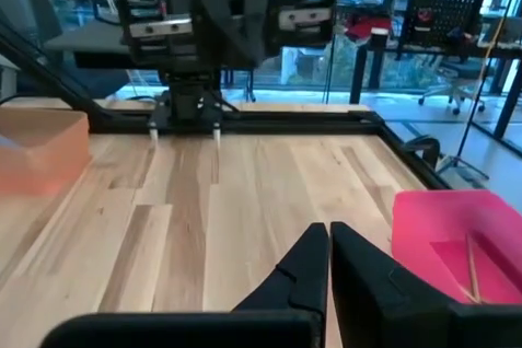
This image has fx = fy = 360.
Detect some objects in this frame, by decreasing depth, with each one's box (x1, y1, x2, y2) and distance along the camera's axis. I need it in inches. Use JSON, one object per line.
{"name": "office chair", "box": [418, 56, 486, 115], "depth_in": 139.7}
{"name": "black tripod stand", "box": [437, 2, 510, 188], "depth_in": 103.5}

